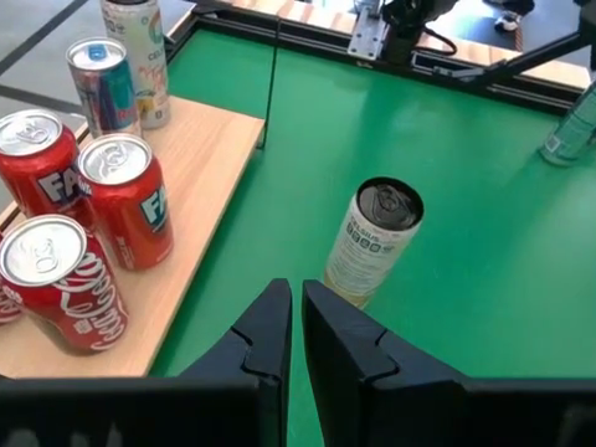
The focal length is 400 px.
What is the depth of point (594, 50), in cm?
50.1
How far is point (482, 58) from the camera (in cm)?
72.2
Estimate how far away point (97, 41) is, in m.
0.370
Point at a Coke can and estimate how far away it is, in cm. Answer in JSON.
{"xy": [57, 275], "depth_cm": 24.3}
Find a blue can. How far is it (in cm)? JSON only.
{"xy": [96, 54], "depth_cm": 36.1}
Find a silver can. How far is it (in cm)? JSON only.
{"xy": [143, 25], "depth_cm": 39.3}
